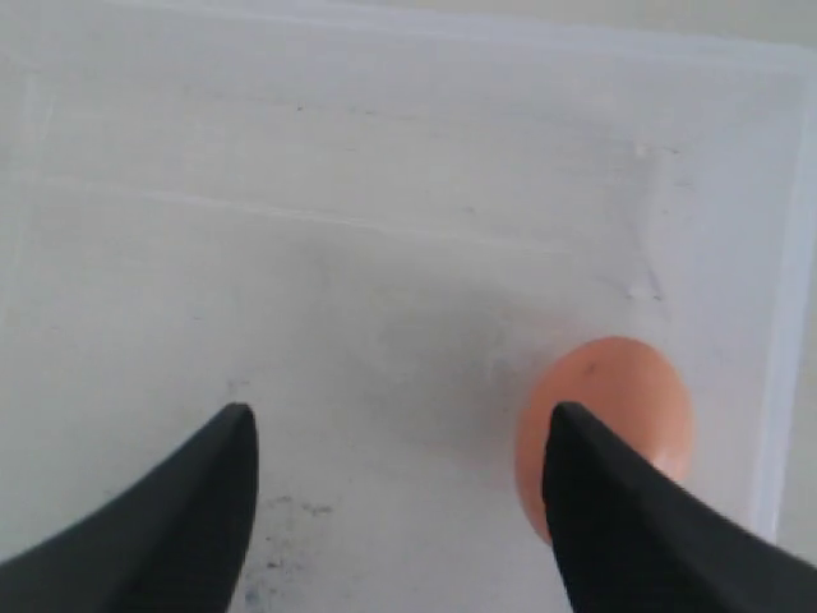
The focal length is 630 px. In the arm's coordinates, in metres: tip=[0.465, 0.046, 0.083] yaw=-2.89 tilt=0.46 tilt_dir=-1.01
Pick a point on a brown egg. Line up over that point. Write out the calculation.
Brown egg: pixel (617, 376)
Spot straight below the gripper: (436, 400)
Error right in the picture ≈ 0.047 m
Error up in the picture ≈ 0.012 m
Picture right, in the arm's axes = (cos(yaw), sin(yaw)) = (cos(-2.89), sin(-2.89)) = (-0.969, -0.249)
Picture up, in the arm's axes = (-sin(yaw), cos(yaw)) = (0.249, -0.969)
Move = error right · picture right + error up · picture up = 0.047 · (-0.969, -0.249) + 0.012 · (0.249, -0.969) = (-0.043, -0.023) m
Goal = tip + move = (0.465, 0.046) + (-0.043, -0.023) = (0.422, 0.023) m
Length of the move = √((-0.043)² + (-0.023)²) = 0.049 m
Already lined up (within 0.02 m)? 0.049 ≥ 0.02, so no
